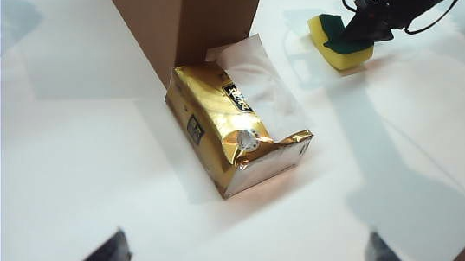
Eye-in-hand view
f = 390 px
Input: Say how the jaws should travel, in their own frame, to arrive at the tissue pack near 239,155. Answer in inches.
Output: 1.4 left, 5.9 down, 8.8 forward
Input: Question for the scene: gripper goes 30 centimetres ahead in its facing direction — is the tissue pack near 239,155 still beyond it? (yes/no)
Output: No
